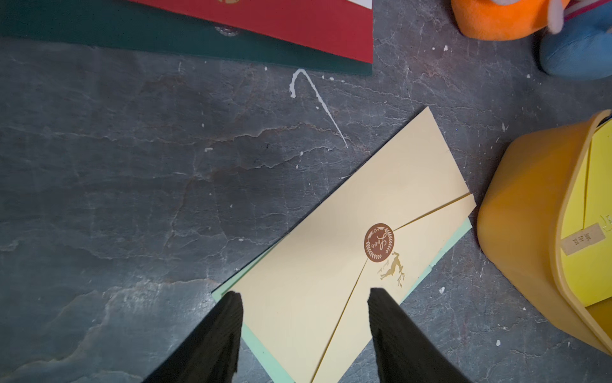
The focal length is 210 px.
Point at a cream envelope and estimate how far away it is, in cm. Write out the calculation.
Pixel: (347, 239)
Opposite edges: (254, 355), (462, 175)
Size in the image = √((462 − 254)² + (355 − 175)²) = 275 px
Actual size ≈ 23.2 cm
Depth = focal length × actual size ÷ size in the image = 210 × 23.2 ÷ 275 = 17.7 cm
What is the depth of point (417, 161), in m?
0.192
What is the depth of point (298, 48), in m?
0.156
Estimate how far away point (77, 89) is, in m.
0.115
